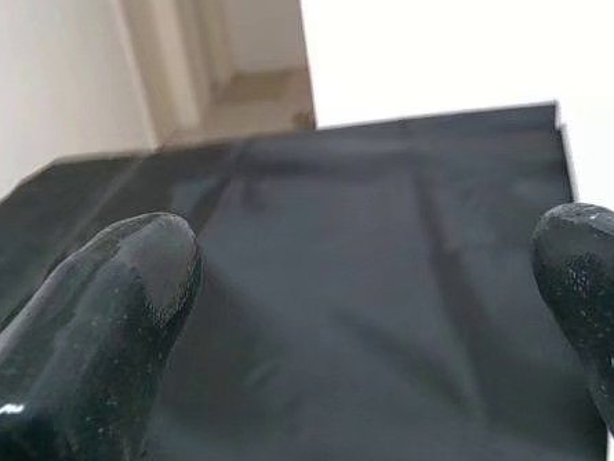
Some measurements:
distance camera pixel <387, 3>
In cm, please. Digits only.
63
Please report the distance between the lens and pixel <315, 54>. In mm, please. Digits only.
653
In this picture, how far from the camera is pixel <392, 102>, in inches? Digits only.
27
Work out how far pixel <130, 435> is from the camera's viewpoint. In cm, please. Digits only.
7
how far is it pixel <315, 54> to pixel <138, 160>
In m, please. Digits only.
0.24
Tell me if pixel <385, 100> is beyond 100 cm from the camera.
No
